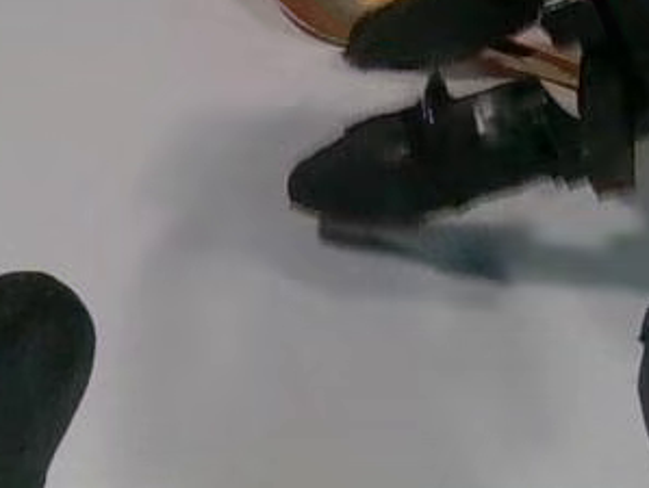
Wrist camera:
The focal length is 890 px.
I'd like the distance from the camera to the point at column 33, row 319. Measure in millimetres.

87 millimetres

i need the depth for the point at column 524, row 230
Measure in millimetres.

249 millimetres

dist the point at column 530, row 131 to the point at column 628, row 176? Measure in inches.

1.0 inches

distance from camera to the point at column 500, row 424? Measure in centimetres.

21.4 centimetres

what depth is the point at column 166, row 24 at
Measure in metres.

0.327 metres

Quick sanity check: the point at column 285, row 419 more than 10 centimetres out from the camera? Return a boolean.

True

